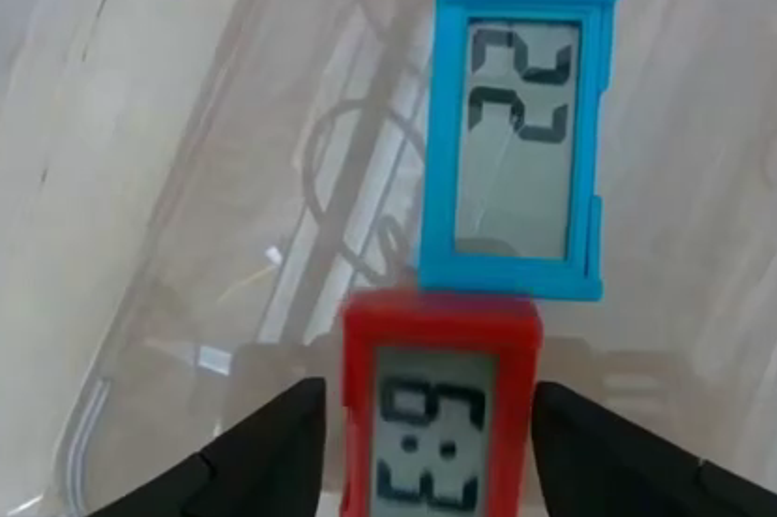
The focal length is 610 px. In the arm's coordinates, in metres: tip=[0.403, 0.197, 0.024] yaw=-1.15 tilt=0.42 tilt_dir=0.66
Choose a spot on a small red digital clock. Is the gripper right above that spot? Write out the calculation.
Small red digital clock: at (439, 452)
Spot straight below the gripper: (426, 404)
Error right in the image: about 0.002 m
Error up in the image: about -0.008 m
Image right, in the arm's axes = (cos(yaw), sin(yaw)) = (cos(-1.15), sin(-1.15)) = (0.408, -0.913)
Image up, in the arm's axes = (-sin(yaw), cos(yaw)) = (0.913, 0.408)
Move = error right * image right + error up * image up = 0.002 * (0.408, -0.913) + (-0.008) * (0.913, 0.408) = (-0.006, -0.005) m
New position = tip + move = (0.403, 0.197) + (-0.006, -0.005) = (0.397, 0.192) m
Distance to move = sqrt((-0.006)^2 + (-0.005)^2) = 0.008 m
Lined up (within 0.02 m)? 0.008 < 0.02, so yes
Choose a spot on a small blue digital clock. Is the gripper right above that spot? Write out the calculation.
Small blue digital clock: at (519, 135)
Spot straight below the gripper: (426, 404)
Error right in the image: about 0.018 m
Error up in the image: about 0.052 m
Image right, in the arm's axes = (cos(yaw), sin(yaw)) = (cos(-1.15), sin(-1.15)) = (0.408, -0.913)
Image up, in the arm's axes = (-sin(yaw), cos(yaw)) = (0.913, 0.408)
Move = error right * image right + error up * image up = 0.018 * (0.408, -0.913) + 0.052 * (0.913, 0.408) = (0.055, 0.005) m
New position = tip + move = (0.403, 0.197) + (0.055, 0.005) = (0.458, 0.202) m
Distance to move = sqrt(0.055^2 + 0.005^2) = 0.055 m
Lined up (within 0.02 m)? 0.055 >= 0.02, so no
